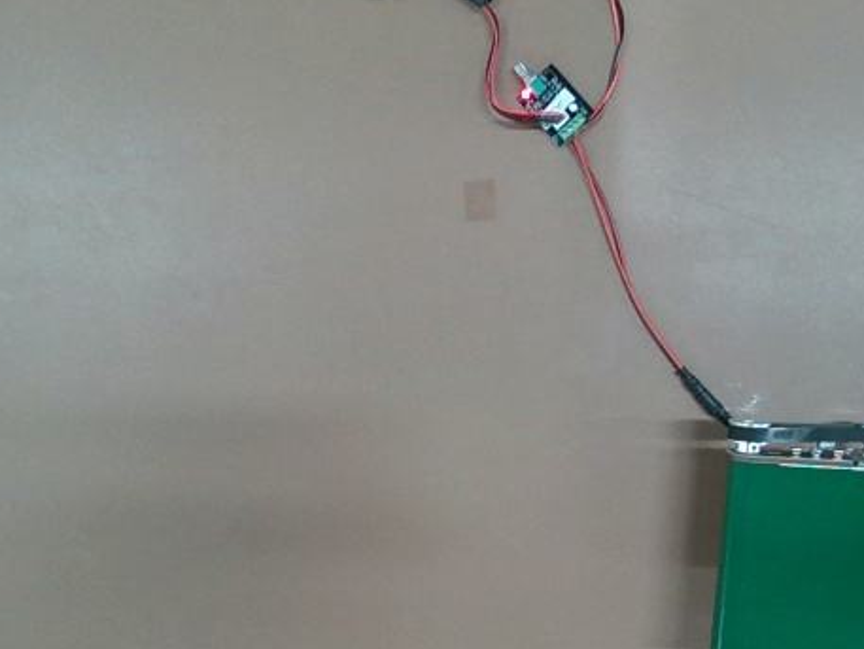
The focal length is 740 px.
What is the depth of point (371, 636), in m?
0.611
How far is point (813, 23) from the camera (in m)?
0.519
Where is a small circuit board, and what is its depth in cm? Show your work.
Position in the image: (549, 91)
Edges: (517, 64), (578, 129)
Apparent span = sqrt((578 - 517)^2 + (129 - 64)^2) = 89 px
True span ≈ 6.5 cm
Distance from the camera = focal length * true span / apparent span = 740 * 6.5 / 89 = 54.0 cm
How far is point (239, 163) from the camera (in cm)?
56.1
